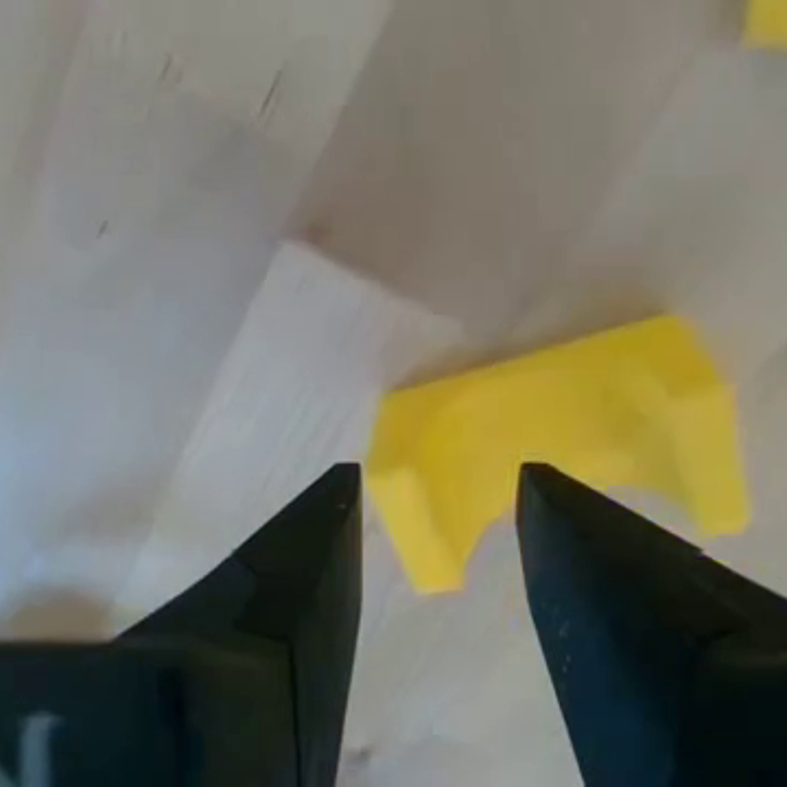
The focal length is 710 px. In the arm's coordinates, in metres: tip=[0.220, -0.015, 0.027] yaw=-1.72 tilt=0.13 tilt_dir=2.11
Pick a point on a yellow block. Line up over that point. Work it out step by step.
Yellow block: at (560, 447)
Spot straight below the gripper: (430, 416)
Offset right in the image ≈ 0.025 m
Offset up in the image ≈ -0.005 m
Image right, in the arm's axes = (cos(yaw), sin(yaw)) = (cos(-1.72), sin(-1.72)) = (-0.149, -0.989)
Image up, in the arm's axes = (-sin(yaw), cos(yaw)) = (0.989, -0.149)
Move = offset right × image right + offset up × image up = 0.025 × (-0.149, -0.989) + (-0.005) × (0.989, -0.149) = (-0.009, -0.024) m
New position = tip + move = (0.220, -0.015) + (-0.009, -0.024) = (0.211, -0.039) m
Distance to move = √((-0.009)² + (-0.024)²) = 0.026 m
Lined up already (within 0.02 m)? 0.026 ≥ 0.02, so no
